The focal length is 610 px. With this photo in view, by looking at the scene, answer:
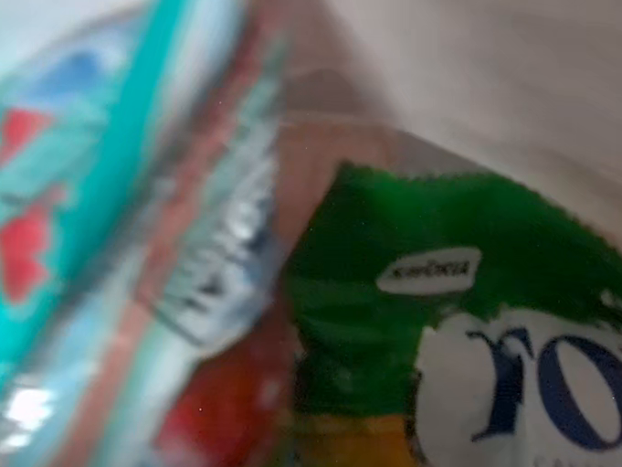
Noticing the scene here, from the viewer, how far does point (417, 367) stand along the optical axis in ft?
0.34

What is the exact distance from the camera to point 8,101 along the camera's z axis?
7.0cm

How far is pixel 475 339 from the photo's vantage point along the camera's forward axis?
0.10 m

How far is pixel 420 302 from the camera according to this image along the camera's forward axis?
0.10 meters

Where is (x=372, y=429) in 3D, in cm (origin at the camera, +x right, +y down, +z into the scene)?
(1.0, 3.0, 10.0)

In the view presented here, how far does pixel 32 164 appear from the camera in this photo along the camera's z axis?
2.66 inches

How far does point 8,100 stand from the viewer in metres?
0.07

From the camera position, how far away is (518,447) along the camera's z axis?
10.0 centimetres

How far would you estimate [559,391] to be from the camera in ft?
0.34

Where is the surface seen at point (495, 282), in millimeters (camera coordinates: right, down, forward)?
(34, 8, 108)

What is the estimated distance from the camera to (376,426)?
100 millimetres
